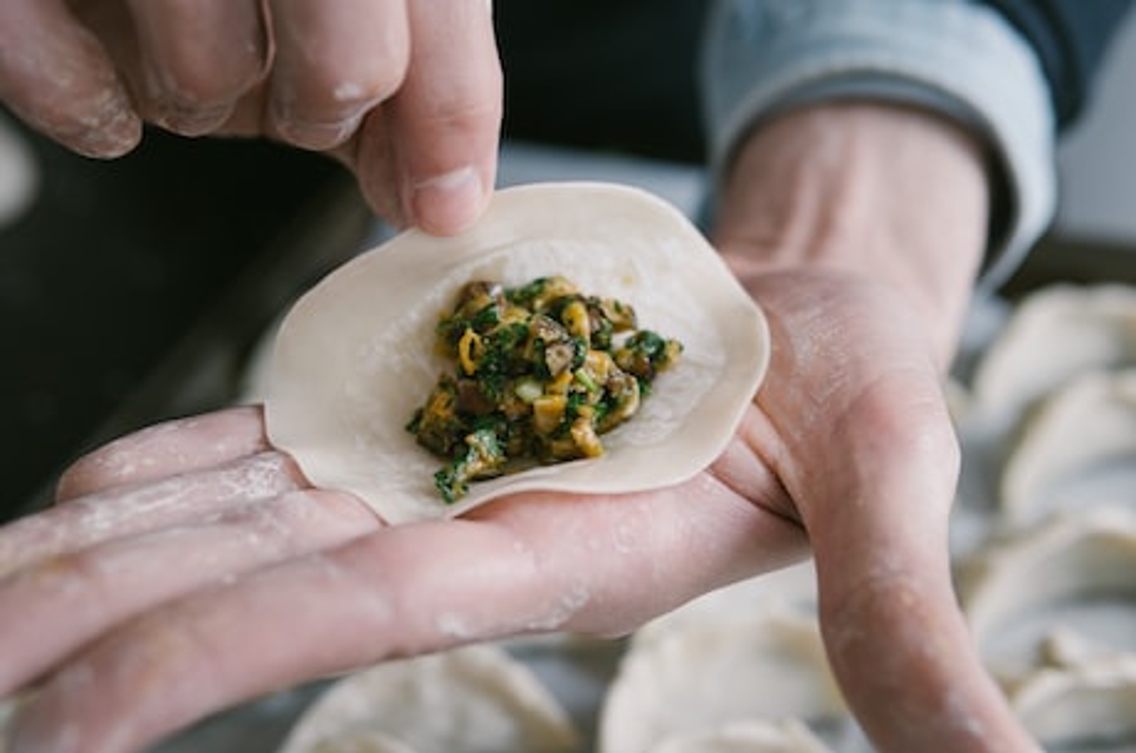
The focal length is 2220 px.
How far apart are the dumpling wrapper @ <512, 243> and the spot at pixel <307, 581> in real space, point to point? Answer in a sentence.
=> It comes to 108 mm.
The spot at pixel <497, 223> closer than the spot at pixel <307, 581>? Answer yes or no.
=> No
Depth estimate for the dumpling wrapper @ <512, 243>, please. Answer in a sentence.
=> It's about 418 mm away.
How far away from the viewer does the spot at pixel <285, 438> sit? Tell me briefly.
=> Maybe 388 mm.
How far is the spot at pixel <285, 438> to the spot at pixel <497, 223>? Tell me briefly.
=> 62 mm or so.
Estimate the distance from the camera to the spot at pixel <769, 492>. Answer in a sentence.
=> The spot at pixel <769, 492> sits about 381 mm away.
